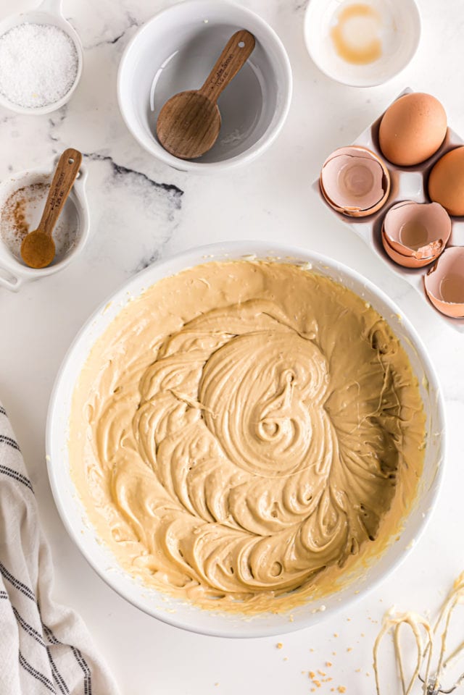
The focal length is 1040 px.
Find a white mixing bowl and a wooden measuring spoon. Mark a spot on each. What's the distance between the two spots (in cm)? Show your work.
White mixing bowl: pixel (183, 609), depth ≈ 63.9 cm
Wooden measuring spoon: pixel (200, 104), depth ≈ 66.1 cm
Offset across the image ≈ 31.7 cm
Depth offset = 66.1 - 63.9 = 2.2 cm
Distance = √(offset across the image² + depth offset²) = √(31.7² + 2.2²) = 31.8 cm
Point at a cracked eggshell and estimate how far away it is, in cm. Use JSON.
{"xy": [354, 182], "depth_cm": 66.9}
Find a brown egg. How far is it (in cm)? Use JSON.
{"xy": [412, 129], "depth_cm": 63.9}
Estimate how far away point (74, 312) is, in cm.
67.6
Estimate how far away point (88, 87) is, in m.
0.678
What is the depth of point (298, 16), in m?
0.680
